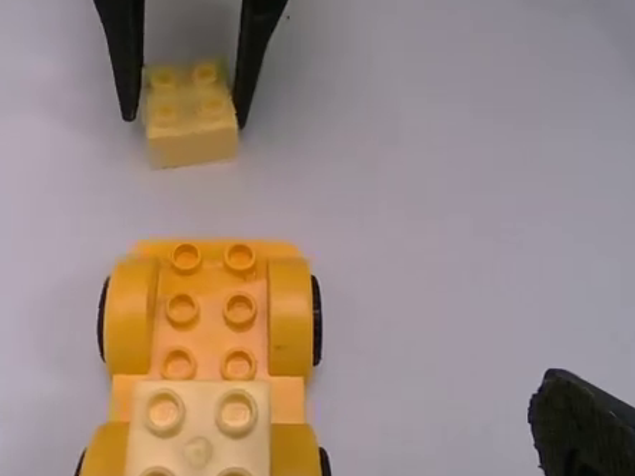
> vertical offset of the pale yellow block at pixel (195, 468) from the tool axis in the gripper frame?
Down: 32 mm.
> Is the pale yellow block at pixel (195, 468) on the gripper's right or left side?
Left.
